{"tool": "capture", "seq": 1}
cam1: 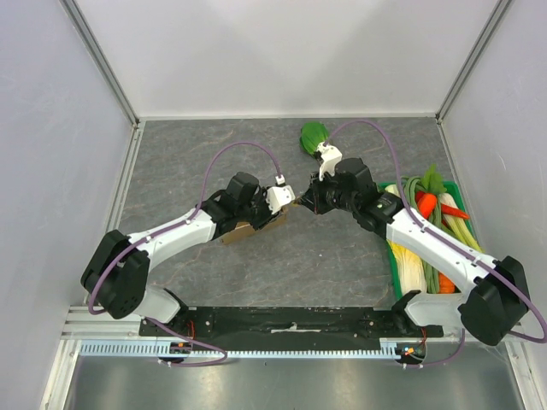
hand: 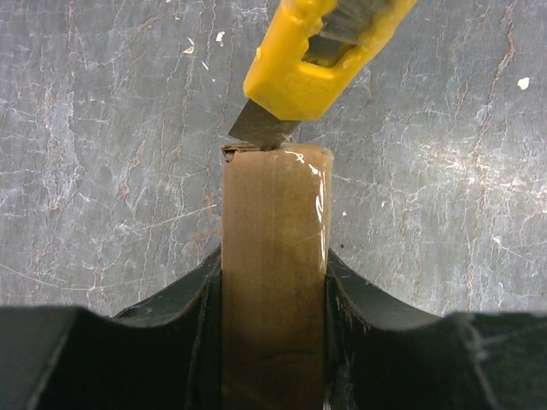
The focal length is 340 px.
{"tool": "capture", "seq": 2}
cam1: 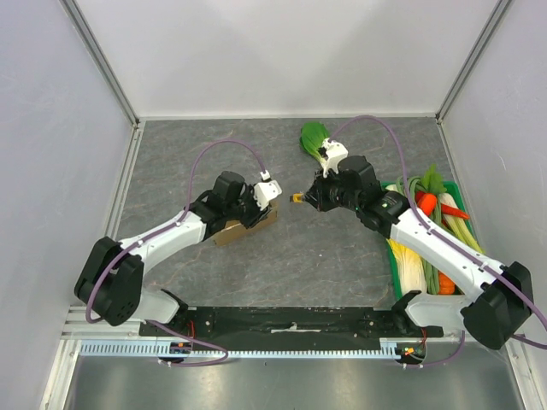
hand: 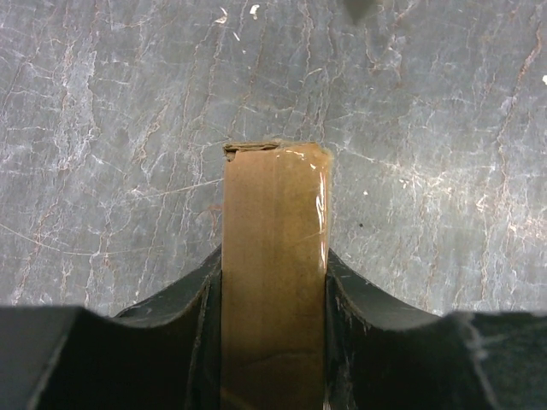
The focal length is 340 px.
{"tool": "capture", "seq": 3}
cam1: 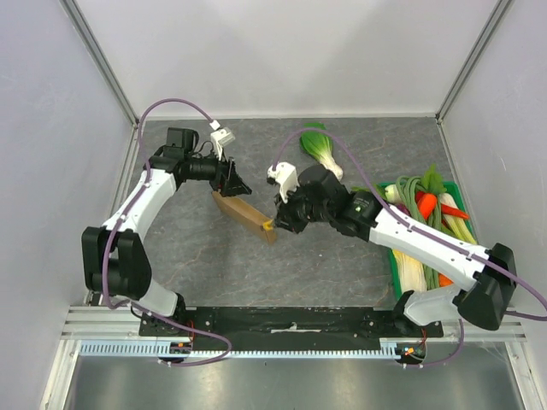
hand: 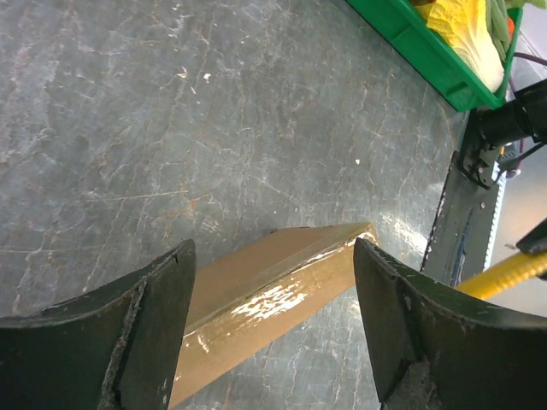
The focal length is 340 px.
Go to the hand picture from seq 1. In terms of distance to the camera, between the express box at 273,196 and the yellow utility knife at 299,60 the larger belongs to the express box.
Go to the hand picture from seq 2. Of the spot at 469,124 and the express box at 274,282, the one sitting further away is the spot at 469,124.
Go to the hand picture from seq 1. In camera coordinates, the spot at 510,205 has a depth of 20.8 centimeters.
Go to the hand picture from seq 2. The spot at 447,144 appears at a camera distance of 22.2 centimeters.
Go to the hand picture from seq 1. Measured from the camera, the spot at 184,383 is 6.3 centimeters away.
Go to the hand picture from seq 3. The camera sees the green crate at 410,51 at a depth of 47.8 centimeters.
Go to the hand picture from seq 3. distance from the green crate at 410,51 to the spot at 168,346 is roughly 50.8 centimeters
